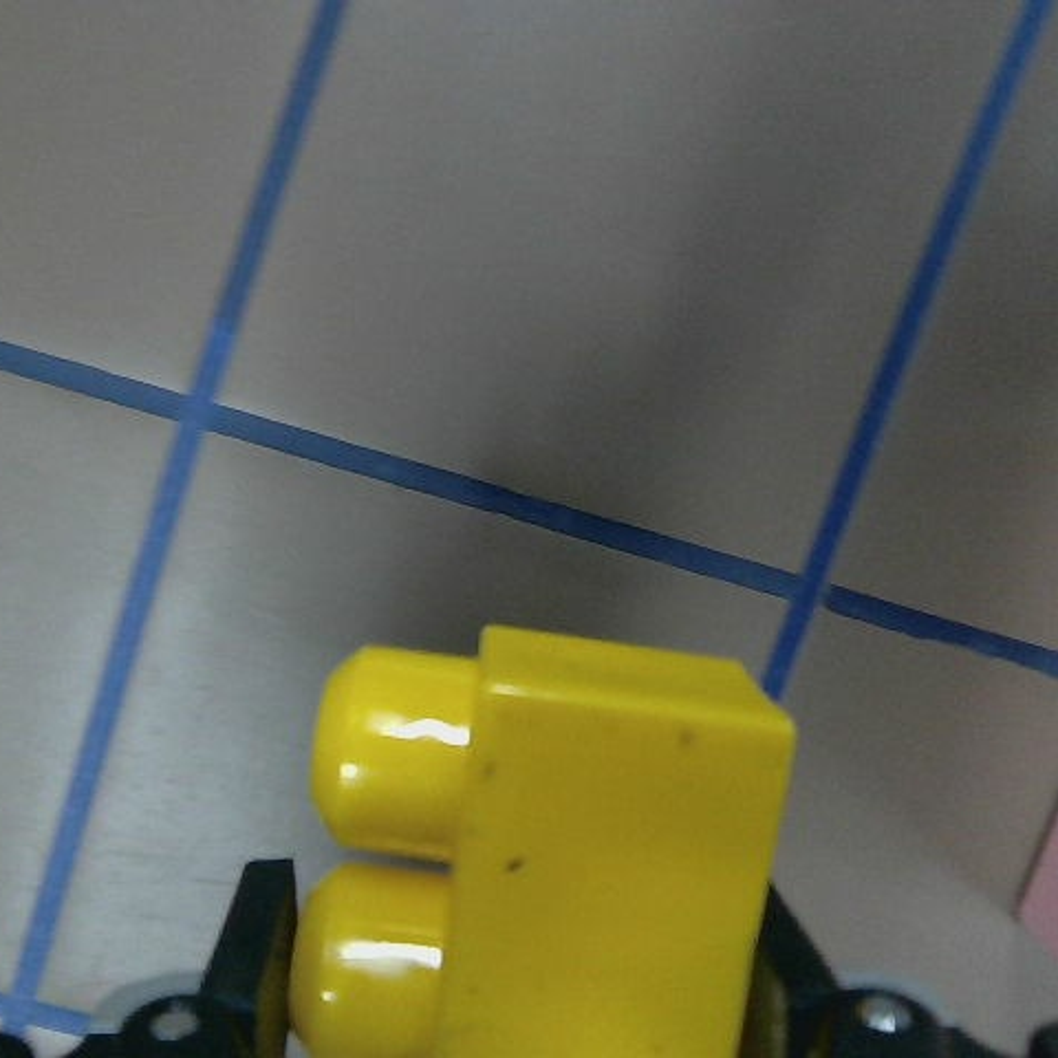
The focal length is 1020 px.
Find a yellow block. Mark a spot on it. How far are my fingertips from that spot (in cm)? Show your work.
Where the fingertips would meet: pixel (510, 899), depth ≈ 16.0 cm
Yellow block: pixel (594, 783), depth ≈ 11.6 cm
Ahead = object depth − fingertip depth = 11.6 − 16.0 = -4.4 cm
Right of the fingertips ≈ 0.6 cm
Down from the fingertips ≈ -2.9 cm
Distance = √(ahead² + right² + down²) = √((-4.4)² + 0.6² + (-2.9)²) = 5.3 cm
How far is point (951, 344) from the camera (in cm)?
37.7
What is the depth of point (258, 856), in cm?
39.1
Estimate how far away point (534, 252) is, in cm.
36.7
